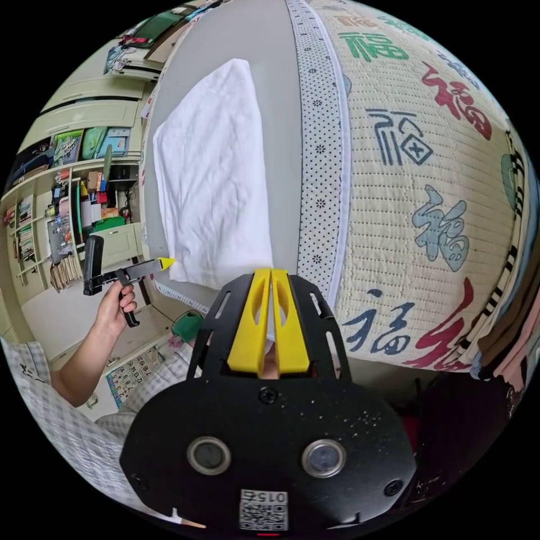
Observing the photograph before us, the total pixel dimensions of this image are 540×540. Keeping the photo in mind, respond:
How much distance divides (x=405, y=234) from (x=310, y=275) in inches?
5.78

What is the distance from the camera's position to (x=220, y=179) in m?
0.229

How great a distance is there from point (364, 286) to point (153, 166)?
58.5cm

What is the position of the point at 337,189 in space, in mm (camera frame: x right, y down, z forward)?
(85, -110, 176)

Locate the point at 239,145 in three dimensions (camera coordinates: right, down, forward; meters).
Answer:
(-0.050, -0.204, 0.197)

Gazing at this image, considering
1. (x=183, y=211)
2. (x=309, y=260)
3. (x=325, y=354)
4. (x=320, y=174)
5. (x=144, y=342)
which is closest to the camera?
(x=325, y=354)

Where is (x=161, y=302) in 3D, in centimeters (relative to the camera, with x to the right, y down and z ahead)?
(-160.8, 38.2, 198.9)

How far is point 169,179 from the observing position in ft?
0.965

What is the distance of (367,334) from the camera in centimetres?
22.3

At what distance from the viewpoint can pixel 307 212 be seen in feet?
0.662

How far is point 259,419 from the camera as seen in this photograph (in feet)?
0.126

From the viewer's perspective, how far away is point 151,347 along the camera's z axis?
5.078 feet

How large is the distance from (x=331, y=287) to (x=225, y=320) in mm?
184

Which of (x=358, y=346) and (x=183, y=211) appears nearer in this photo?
(x=358, y=346)

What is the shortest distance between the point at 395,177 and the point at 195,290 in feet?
1.471

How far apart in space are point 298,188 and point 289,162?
0.130ft

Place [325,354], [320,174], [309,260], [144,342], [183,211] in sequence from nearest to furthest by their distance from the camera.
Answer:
[325,354]
[320,174]
[309,260]
[183,211]
[144,342]

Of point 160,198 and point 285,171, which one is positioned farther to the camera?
point 160,198

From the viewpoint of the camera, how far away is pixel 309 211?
0.656ft

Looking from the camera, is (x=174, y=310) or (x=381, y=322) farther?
(x=174, y=310)

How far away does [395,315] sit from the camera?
0.193 m

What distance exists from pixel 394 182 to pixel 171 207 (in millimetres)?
433

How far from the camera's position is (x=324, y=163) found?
16.8 cm
